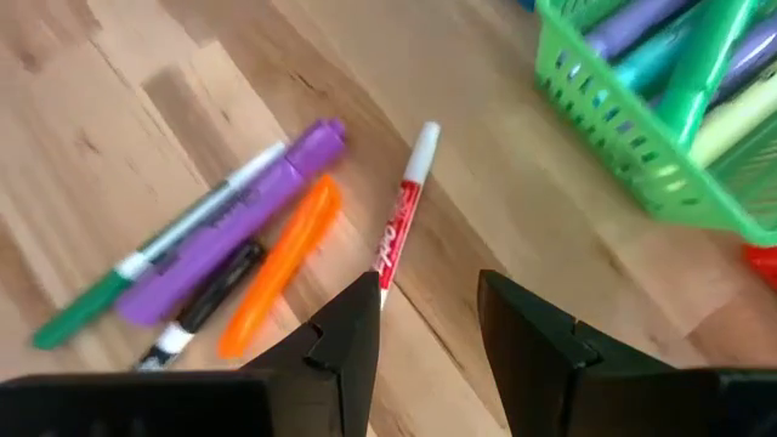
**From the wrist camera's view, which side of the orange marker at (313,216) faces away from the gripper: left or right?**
left

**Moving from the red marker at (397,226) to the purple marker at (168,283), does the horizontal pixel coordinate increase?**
no

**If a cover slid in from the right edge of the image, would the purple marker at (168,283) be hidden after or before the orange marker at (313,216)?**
after

